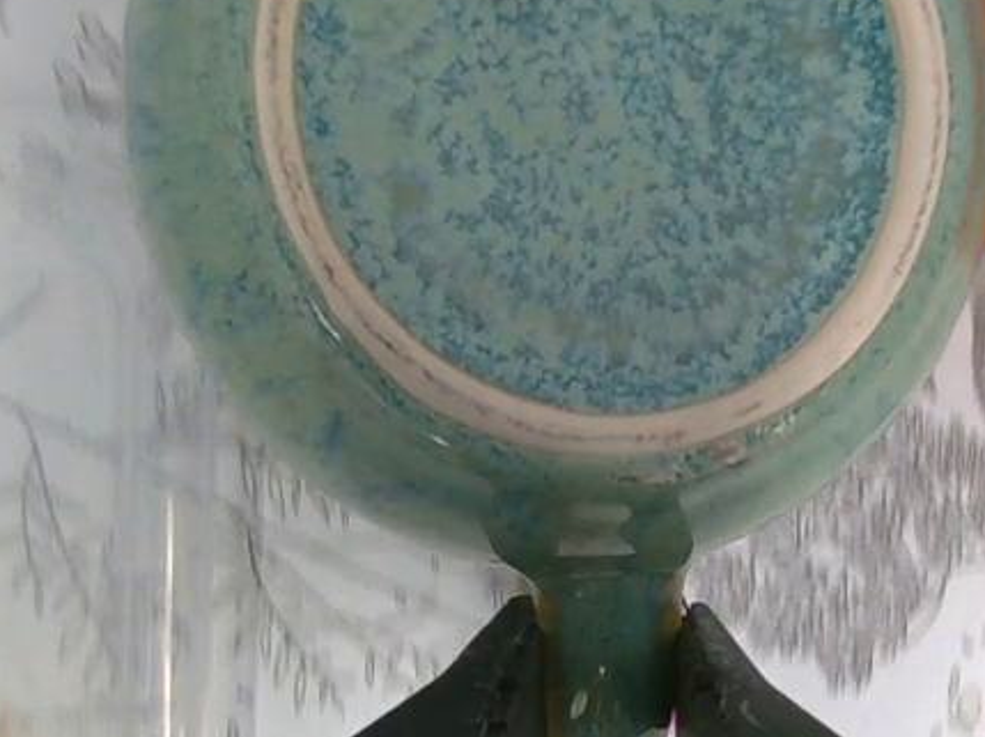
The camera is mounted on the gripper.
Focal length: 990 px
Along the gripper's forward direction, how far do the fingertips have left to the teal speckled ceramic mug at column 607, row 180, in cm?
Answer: Around 0.7 cm to go.
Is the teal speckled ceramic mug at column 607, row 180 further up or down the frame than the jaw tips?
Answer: The teal speckled ceramic mug at column 607, row 180 is further up in the frame.
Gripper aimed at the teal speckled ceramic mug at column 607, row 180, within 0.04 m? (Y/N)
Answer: N
